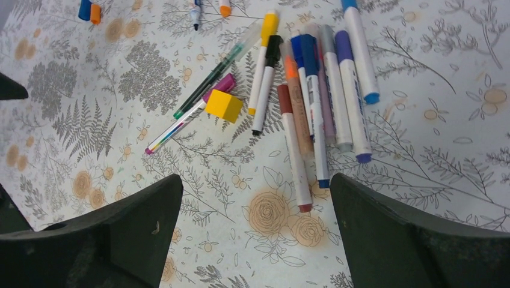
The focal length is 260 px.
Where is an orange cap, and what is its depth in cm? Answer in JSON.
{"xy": [98, 20], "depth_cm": 41.6}
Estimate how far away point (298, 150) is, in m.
0.24
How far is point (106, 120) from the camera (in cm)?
37.3
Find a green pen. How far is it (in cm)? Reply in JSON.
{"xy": [250, 37], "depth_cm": 28.7}
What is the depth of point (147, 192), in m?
0.11
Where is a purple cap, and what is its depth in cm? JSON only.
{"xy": [344, 50], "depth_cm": 23.4}
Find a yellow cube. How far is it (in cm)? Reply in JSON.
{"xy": [224, 106], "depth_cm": 26.1}
